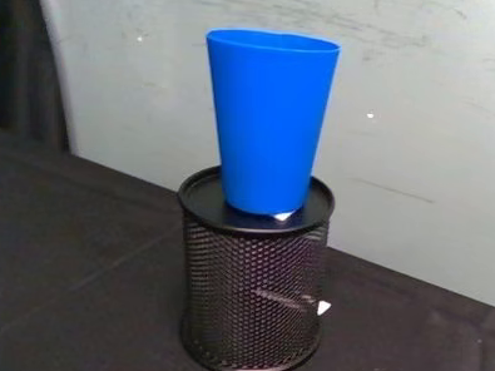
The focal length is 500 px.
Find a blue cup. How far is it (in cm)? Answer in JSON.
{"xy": [270, 78], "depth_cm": 20.8}
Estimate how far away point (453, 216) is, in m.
0.63
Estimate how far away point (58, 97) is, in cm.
85.7
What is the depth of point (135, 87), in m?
0.80
